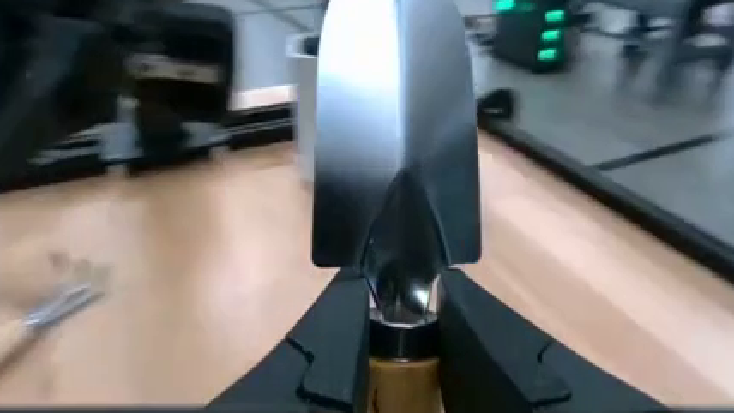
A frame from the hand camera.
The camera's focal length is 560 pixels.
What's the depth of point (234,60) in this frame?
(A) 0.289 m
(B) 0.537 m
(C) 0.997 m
(A)
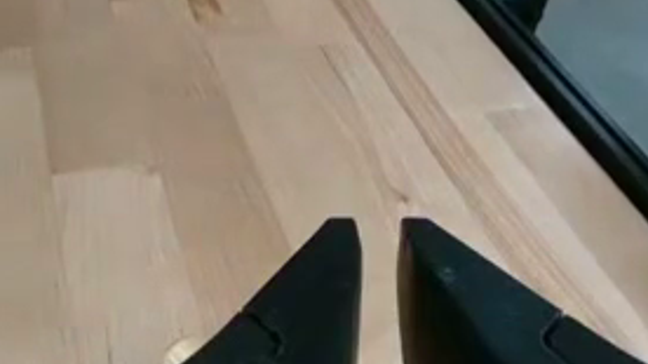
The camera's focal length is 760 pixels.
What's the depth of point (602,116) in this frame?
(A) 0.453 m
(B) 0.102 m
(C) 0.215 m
(A)
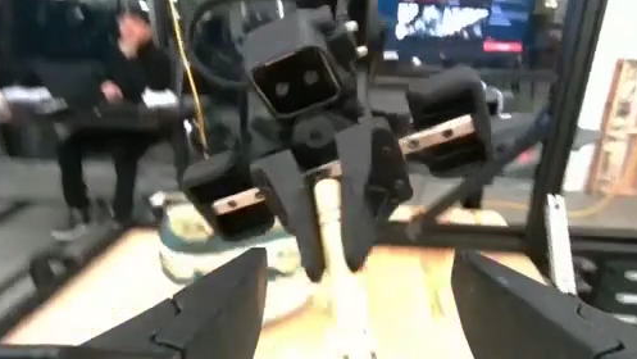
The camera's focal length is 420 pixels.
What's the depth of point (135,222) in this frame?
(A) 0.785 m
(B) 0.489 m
(A)
